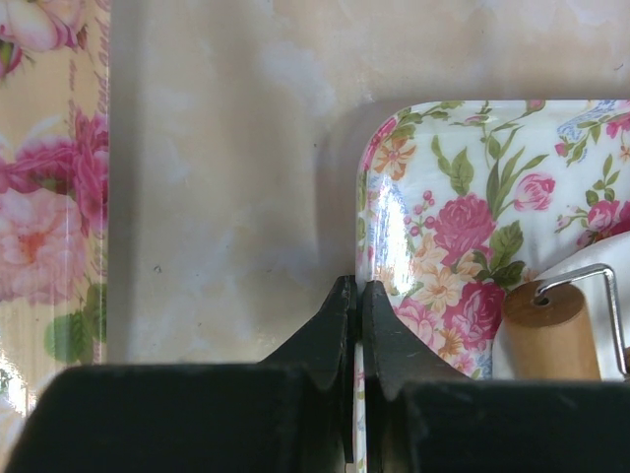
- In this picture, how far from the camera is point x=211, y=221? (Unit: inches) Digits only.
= 5.3
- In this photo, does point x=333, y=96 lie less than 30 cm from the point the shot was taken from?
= yes
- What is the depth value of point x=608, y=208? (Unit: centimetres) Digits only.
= 17.1
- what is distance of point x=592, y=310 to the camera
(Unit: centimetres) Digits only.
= 17.2
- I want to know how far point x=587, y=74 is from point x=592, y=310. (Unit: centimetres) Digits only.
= 9.8
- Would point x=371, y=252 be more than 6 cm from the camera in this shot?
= yes
